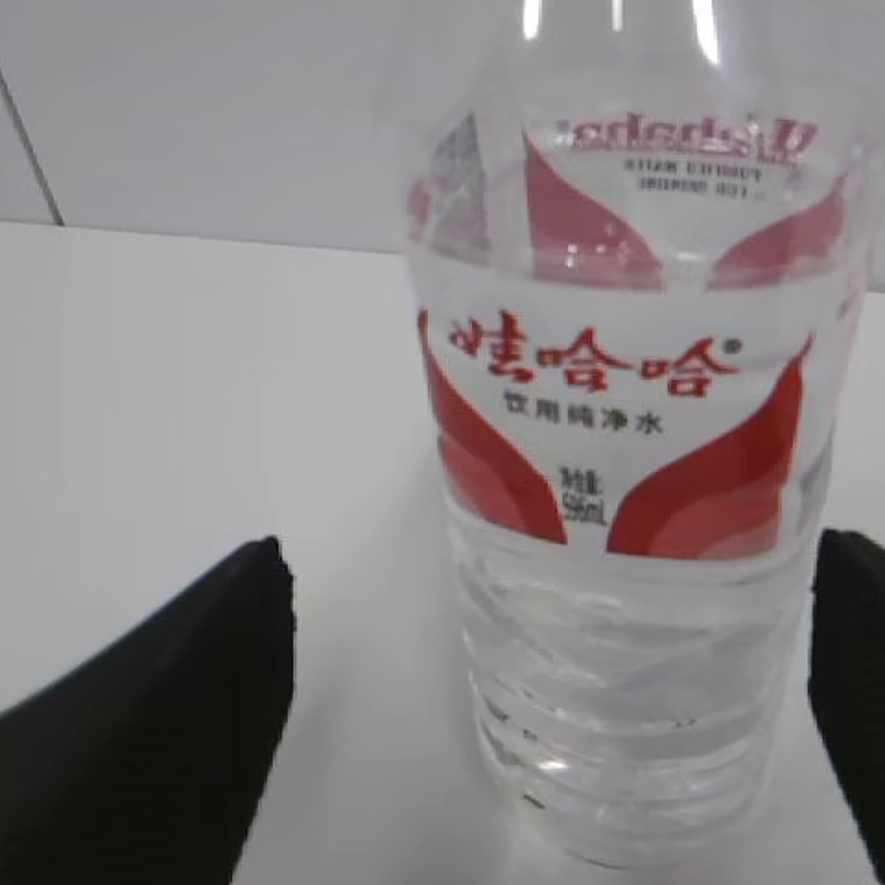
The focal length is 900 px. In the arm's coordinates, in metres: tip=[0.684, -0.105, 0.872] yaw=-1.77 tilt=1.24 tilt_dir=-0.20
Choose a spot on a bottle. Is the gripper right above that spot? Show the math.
Bottle: at (635, 554)
Spot straight below the gripper: (543, 875)
Error right in the picture: about 0.013 m
Error up in the picture: about 0.009 m
Picture right, in the arm's axes = (cos(yaw), sin(yaw)) = (cos(-1.77), sin(-1.77)) = (-0.198, -0.980)
Picture up, in the arm's axes = (-sin(yaw), cos(yaw)) = (0.980, -0.198)
Move = error right * picture right + error up * picture up = 0.013 * (-0.198, -0.980) + 0.009 * (0.980, -0.198) = (0.006, -0.015) m
Target = tip + move = (0.684, -0.105) + (0.006, -0.015) = (0.690, -0.120) m
Length of the move = sqrt(0.006^2 + (-0.015)^2) = 0.016 m
Lined up (within 0.02 m)? 0.016 < 0.02, so yes
